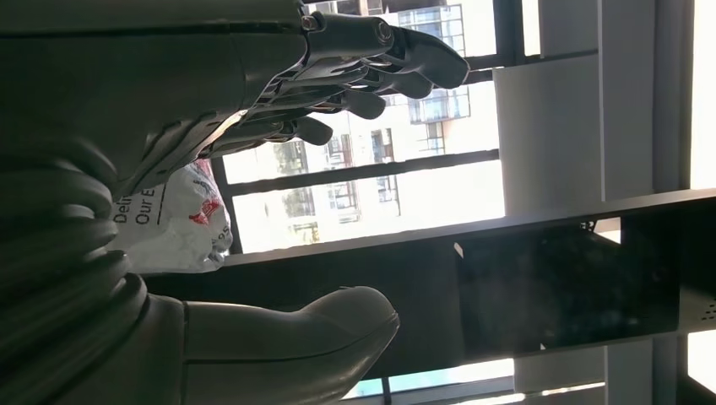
> Give me the range from the camera to pixel (x=530, y=173). Measure in feet. A rough figure will do.
6
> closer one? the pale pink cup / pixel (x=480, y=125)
Pale pink cup not found
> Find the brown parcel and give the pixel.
Can't see any brown parcel
